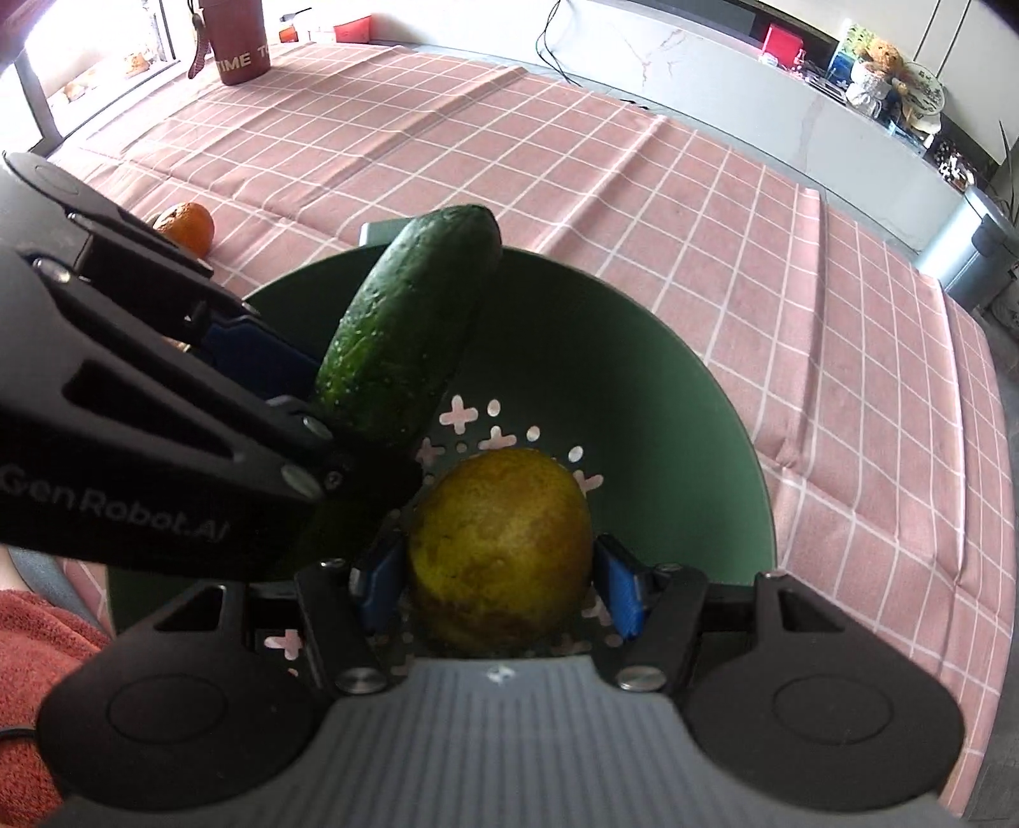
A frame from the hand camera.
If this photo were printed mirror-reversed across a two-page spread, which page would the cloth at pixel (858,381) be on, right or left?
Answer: left
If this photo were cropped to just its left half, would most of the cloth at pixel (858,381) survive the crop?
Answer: no
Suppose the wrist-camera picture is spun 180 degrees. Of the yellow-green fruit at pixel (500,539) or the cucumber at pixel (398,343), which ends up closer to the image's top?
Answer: the yellow-green fruit
